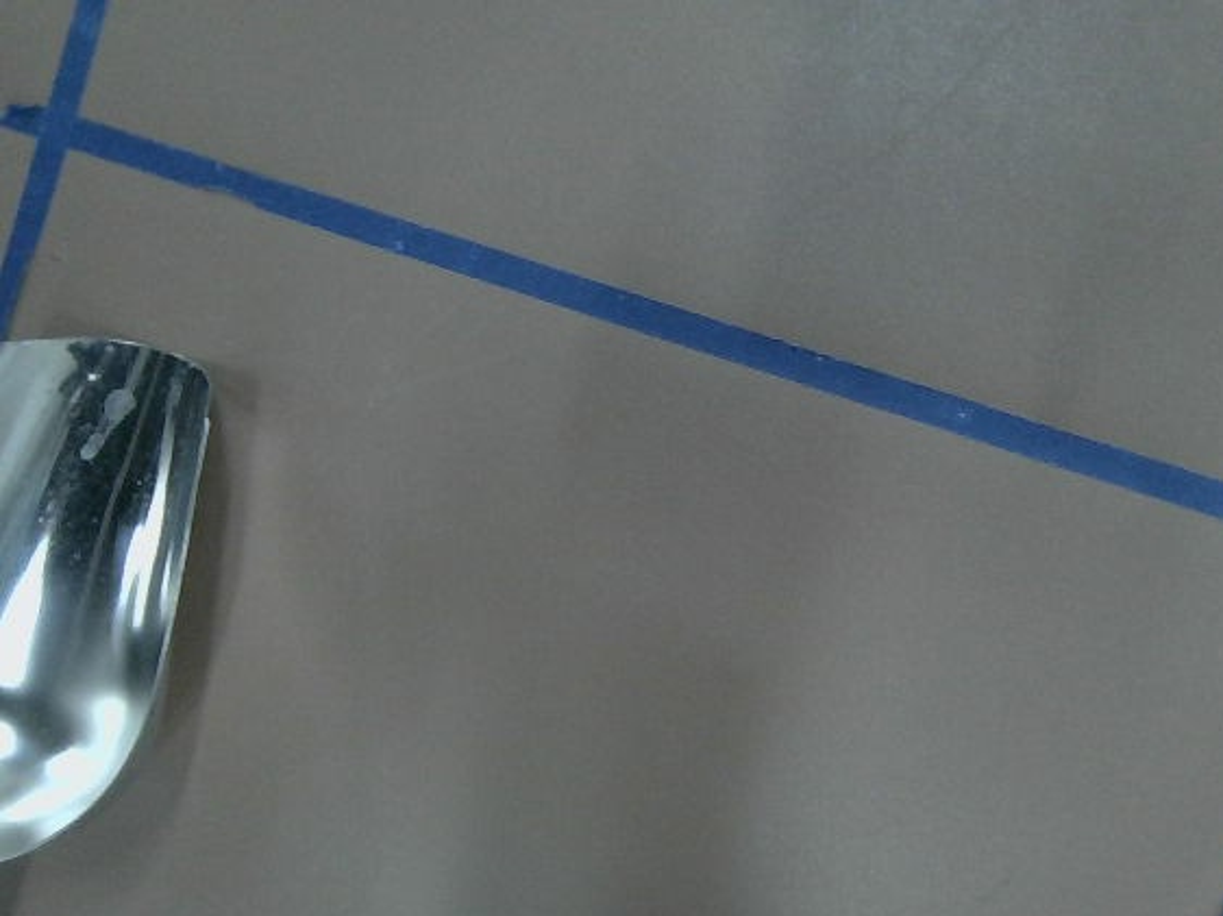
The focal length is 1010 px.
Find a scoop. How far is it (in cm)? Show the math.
Location: (103, 418)
Edge pixels: (105, 340), (105, 790)
Size in pixels = 790 - 340 = 450 px
Actual size ~ 13.1 cm
Distance = focal length * actual size / size in pixels = 1010 * 13.1 / 450 = 29.4 cm
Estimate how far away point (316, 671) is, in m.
0.30
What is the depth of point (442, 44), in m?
0.29
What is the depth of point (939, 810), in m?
0.29
